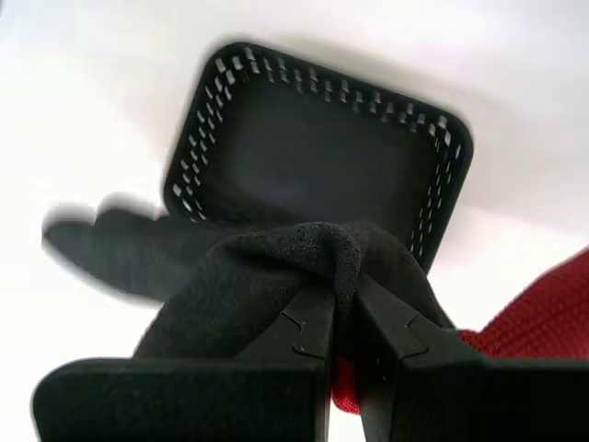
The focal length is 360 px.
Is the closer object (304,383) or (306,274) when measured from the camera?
(304,383)

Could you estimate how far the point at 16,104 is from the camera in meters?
0.307

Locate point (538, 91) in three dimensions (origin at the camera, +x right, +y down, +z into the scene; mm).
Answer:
(181, -100, 274)

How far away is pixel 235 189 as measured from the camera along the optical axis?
29.5 cm

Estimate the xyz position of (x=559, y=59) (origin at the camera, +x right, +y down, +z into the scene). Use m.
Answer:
(0.195, -0.124, 0.271)

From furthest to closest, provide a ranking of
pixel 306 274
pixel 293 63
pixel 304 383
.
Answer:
pixel 293 63, pixel 306 274, pixel 304 383

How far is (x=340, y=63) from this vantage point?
28.3 cm

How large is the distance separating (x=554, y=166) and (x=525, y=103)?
0.175 feet

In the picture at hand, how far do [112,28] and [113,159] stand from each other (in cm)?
10.8

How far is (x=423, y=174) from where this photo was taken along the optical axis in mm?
283

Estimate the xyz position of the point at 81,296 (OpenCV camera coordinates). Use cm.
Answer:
(-19.9, 6.7, 31.9)

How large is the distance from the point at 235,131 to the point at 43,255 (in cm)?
20.8

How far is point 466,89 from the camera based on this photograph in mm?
278

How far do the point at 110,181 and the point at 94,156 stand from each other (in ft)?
0.086

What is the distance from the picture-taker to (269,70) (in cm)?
27.4

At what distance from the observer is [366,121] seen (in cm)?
28.2

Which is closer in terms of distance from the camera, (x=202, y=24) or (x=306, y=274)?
(x=306, y=274)

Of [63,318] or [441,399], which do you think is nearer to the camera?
[441,399]

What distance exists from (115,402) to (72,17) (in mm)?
367

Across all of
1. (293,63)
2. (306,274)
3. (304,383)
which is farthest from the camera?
(293,63)

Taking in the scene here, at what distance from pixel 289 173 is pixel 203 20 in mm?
142

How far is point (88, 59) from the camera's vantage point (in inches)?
11.78

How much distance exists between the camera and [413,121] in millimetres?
268
